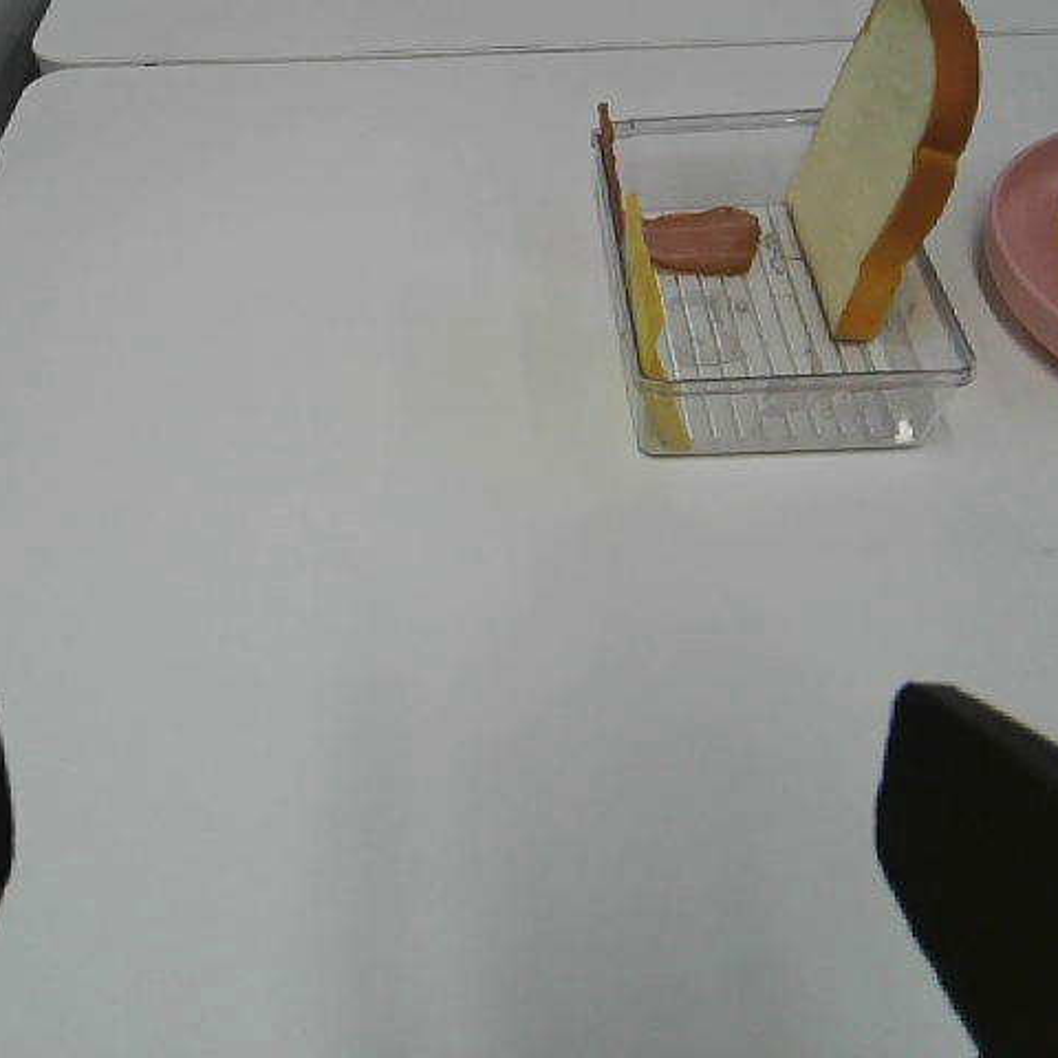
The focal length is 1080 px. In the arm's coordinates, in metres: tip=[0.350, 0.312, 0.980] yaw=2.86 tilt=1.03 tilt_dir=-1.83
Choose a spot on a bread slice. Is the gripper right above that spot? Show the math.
Bread slice: at (876, 175)
Going straight down, the gripper lands: below the picture
Offset right in the picture: about 0.184 m
Offset up in the picture: about 0.345 m
Picture right, in the arm's axes = (cos(yaw), sin(yaw)) = (cos(2.86), sin(2.86)) = (-0.961, 0.278)
Picture up, in the arm's axes = (-sin(yaw), cos(yaw)) = (-0.278, -0.961)
Move = offset right * picture right + offset up * picture up = 0.184 * (-0.961, 0.278) + 0.345 * (-0.278, -0.961) = (-0.273, -0.280) m
New position = tip + move = (0.350, 0.312) + (-0.273, -0.280) = (0.077, 0.032) m
Distance to move = sqrt((-0.273)^2 + (-0.280)^2) = 0.391 m
Lined up (within 0.02 m)? 0.391 >= 0.02, so no
